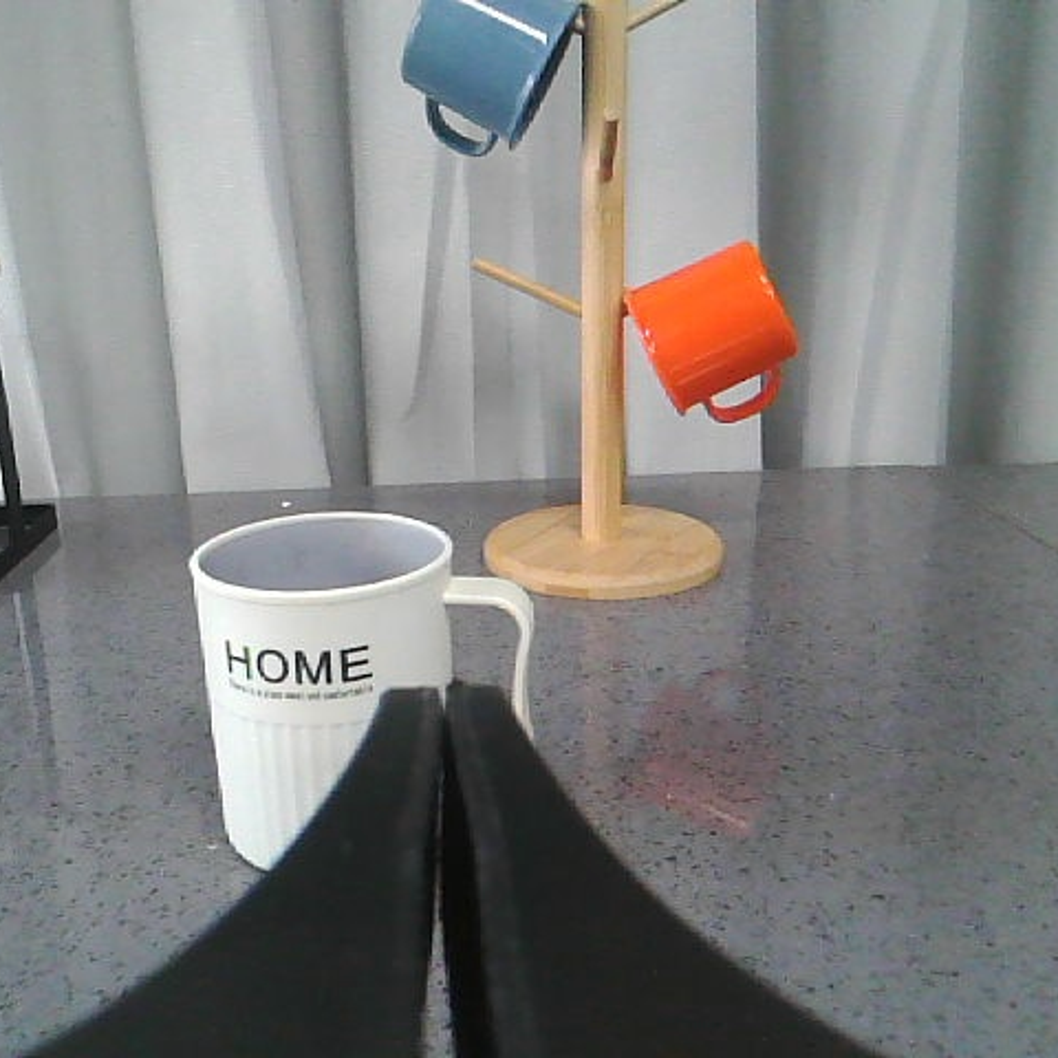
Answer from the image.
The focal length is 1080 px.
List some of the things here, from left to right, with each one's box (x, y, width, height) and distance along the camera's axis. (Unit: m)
1. white mug: [190, 511, 343, 357], 0.308 m
2. blue mug: [401, 0, 181, 156], 0.524 m
3. wooden mug tree: [474, 0, 249, 600], 0.604 m
4. orange mug: [626, 242, 172, 181], 0.553 m

